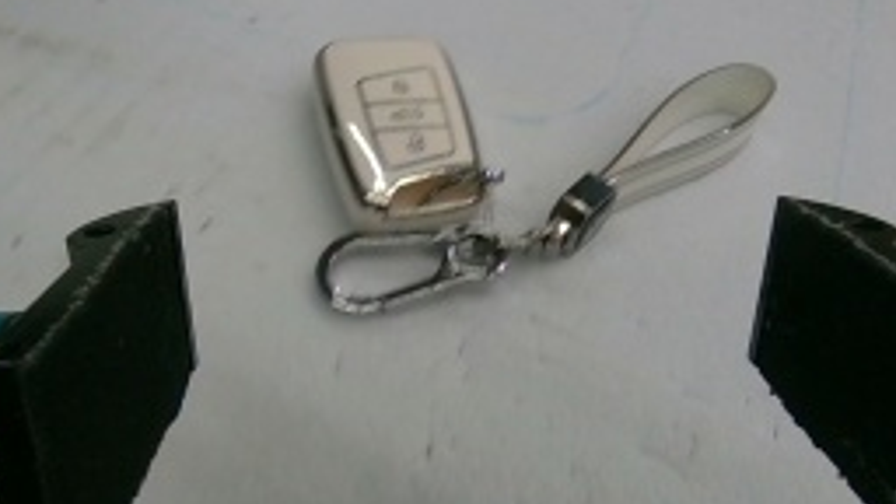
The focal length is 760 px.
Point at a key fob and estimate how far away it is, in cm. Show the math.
Location: (411, 173)
Opposite edges: (326, 144), (468, 123)
Size in the image = √((468 − 326)² + (144 − 123)²) = 144 px
Real size ≈ 3.7 cm
Distance from the camera = focal length × real size ÷ size in the image = 760 × 3.7 ÷ 144 = 19.5 cm
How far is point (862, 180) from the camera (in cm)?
21.9
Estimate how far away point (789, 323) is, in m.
0.102
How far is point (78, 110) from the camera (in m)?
0.212
